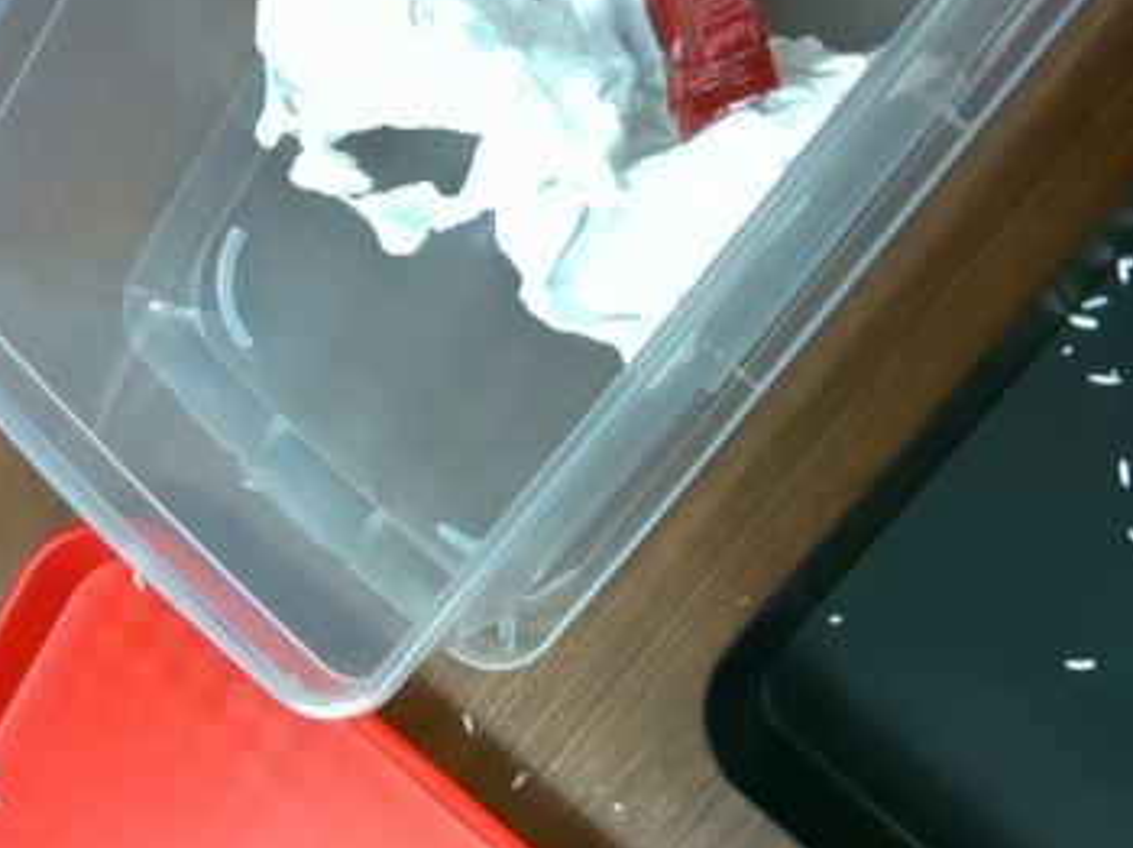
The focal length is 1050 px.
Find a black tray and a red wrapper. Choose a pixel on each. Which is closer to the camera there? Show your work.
Black tray: pixel (1001, 784), depth ≈ 27.9 cm
Red wrapper: pixel (736, 33), depth ≈ 25.2 cm
Comparison: 25.2 < 27.9
Closer to the camera: red wrapper
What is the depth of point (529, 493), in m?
0.208
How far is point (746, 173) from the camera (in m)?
0.268
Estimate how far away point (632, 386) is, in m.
0.203
